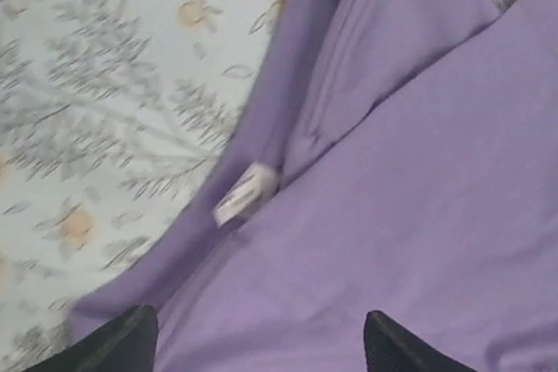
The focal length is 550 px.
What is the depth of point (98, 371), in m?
0.100
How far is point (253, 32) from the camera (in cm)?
22.6
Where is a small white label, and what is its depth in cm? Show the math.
Position in the image: (253, 189)
Edges: (217, 224), (273, 169)
Apparent size = √((273 − 217)² + (224 − 169)²) = 78 px
Physical size ≈ 3.4 cm
Depth = focal length × physical size ÷ apparent size = 550 × 3.4 ÷ 78 = 24.0 cm
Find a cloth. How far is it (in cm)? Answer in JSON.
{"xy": [471, 196], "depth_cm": 27.6}
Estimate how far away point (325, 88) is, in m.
0.232
